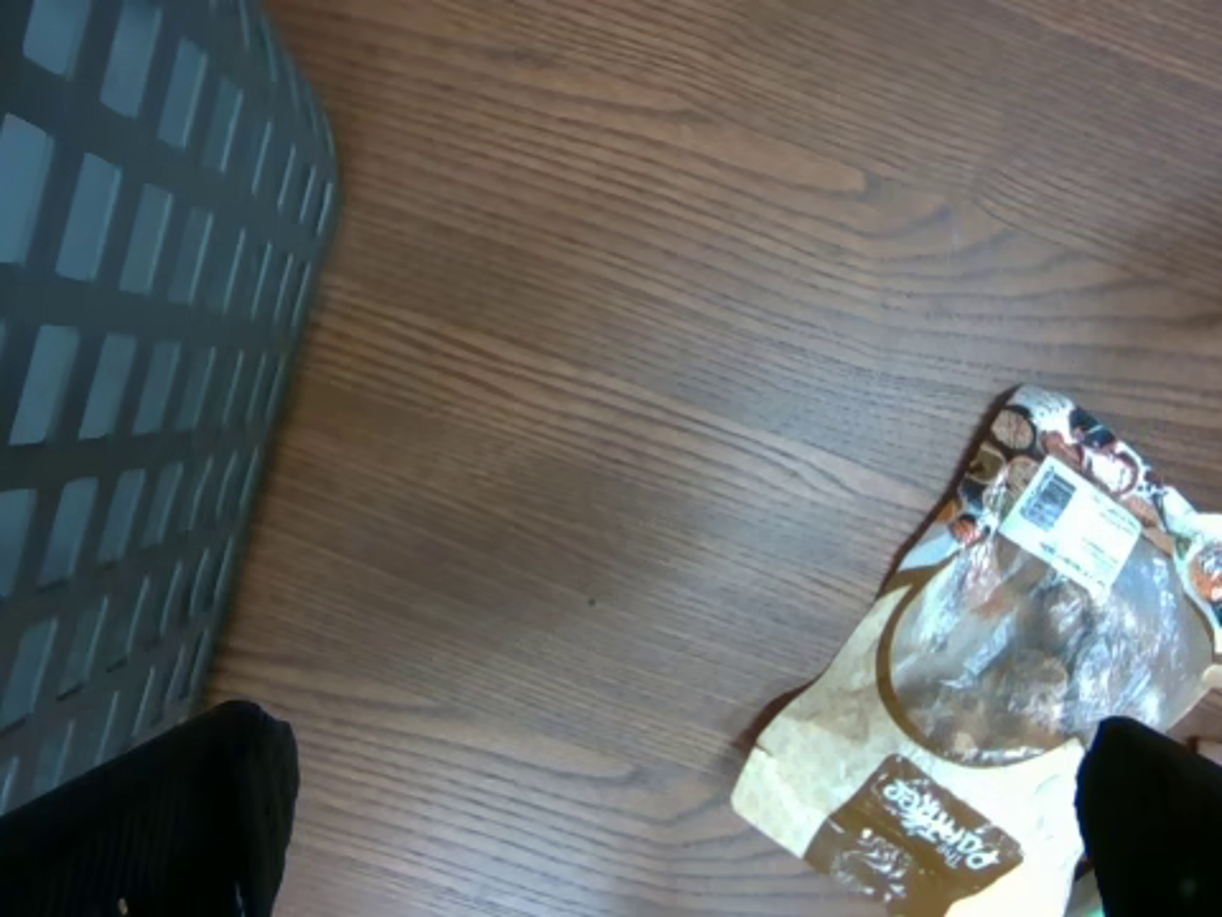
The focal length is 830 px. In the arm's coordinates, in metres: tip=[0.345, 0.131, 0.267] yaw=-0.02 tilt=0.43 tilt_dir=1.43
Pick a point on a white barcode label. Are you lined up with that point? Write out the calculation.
White barcode label: at (1070, 526)
Going straight down, the gripper lands at: (643, 518)
Gap right in the picture ~ 0.179 m
Gap up in the picture ~ 0.001 m
Picture right, in the arm's axes = (cos(yaw), sin(yaw)) = (cos(-0.02), sin(-0.02)) = (1.000, -0.020)
Picture up, in the arm's axes = (-sin(yaw), cos(yaw)) = (0.020, 1.000)
Move = gap right * picture right + gap up * picture up = 0.179 * (1.000, -0.020) + 0.001 * (0.020, 1.000) = (0.179, -0.003) m
Target = tip + move = (0.345, 0.131) + (0.179, -0.003) = (0.524, 0.128) m
Length of the move = sqrt(0.179**2 + (-0.003)**2) = 0.179 m
Lined up (within 0.02 m)? 0.179 >= 0.02, so no
